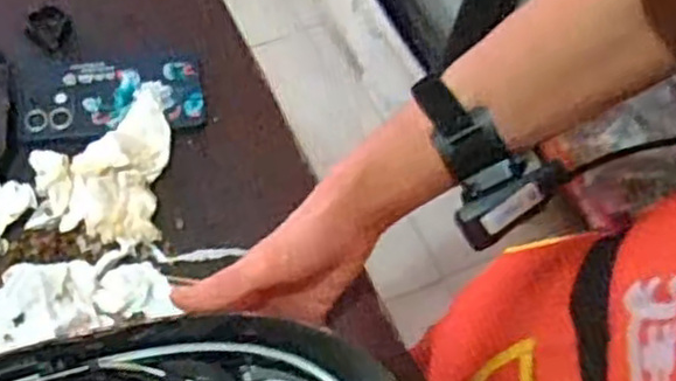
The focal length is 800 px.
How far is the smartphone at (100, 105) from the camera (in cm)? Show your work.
Edge pixels: (15, 110), (206, 102)
Physical size parallel to the image plane ~ 16.6 cm
Apparent size = sqrt((206 - 15)**2 + (110 - 102)**2) = 191 px
Depth = focal length * physical size / apparent size = 800 * 16.6 / 191 = 69.5 cm
